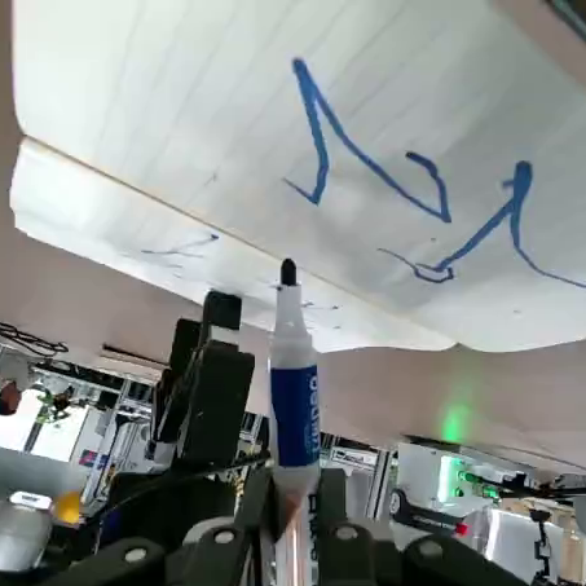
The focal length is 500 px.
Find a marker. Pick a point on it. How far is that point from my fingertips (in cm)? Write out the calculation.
Where the fingertips would meet: at (301, 488), depth: about 15.6 cm
Marker: at (294, 378), depth: about 13.7 cm
Ahead = object depth - fingertip depth = 13.7 - 15.6 = -1.9 cm
Right of the fingertips: about -0.1 cm
Down from the fingertips: about -3.7 cm
Straight-line distance = sqrt(ahead^2 + right^2 + down^2) = sqrt((-1.9)^2 + (-0.1)^2 + (-3.7)^2) = 4.2 cm
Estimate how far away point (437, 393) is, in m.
0.458
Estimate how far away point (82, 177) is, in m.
0.183
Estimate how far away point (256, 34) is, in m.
0.104
